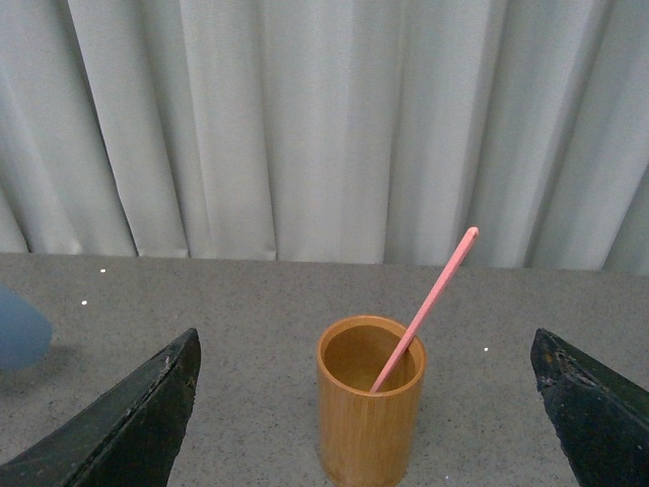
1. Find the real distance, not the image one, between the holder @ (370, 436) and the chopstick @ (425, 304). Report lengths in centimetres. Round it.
10
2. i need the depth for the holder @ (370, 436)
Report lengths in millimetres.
295
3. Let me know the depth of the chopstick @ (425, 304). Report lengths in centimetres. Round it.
30
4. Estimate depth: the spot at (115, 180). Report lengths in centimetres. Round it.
59
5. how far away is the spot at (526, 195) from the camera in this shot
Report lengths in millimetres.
585
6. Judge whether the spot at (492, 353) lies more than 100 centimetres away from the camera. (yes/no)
No
